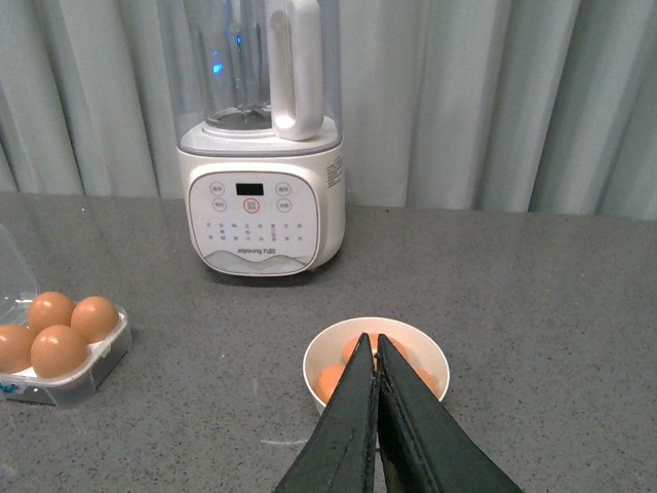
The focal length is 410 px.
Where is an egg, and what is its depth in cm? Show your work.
Location: (16, 338)
Edges: (18, 325), (18, 371)
Apparent size = 371 − 325 = 46 px
Real size ≈ 4.1 cm
Distance = focal length × real size / apparent size = 410 × 4.1 / 46 = 36.5 cm
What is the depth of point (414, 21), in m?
0.601
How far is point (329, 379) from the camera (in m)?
0.327
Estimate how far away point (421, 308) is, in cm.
47.2
